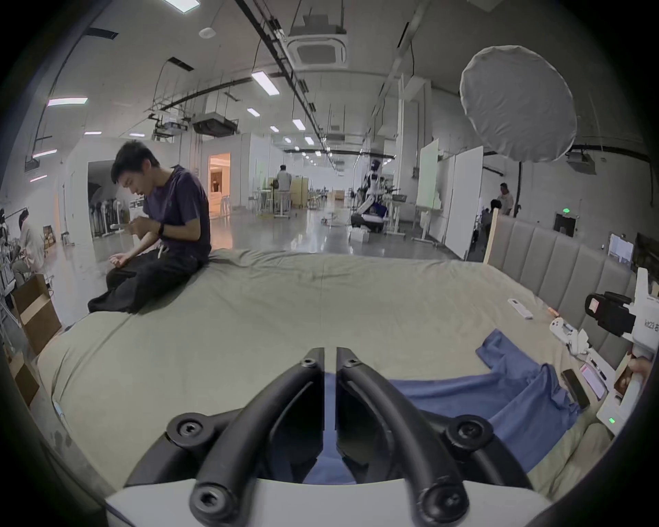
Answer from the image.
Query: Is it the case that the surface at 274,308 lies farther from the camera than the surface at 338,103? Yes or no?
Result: No
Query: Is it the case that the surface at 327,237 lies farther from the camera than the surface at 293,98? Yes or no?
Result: No
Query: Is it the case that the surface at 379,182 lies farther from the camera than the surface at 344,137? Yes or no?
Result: No
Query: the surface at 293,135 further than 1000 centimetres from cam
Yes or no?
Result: No
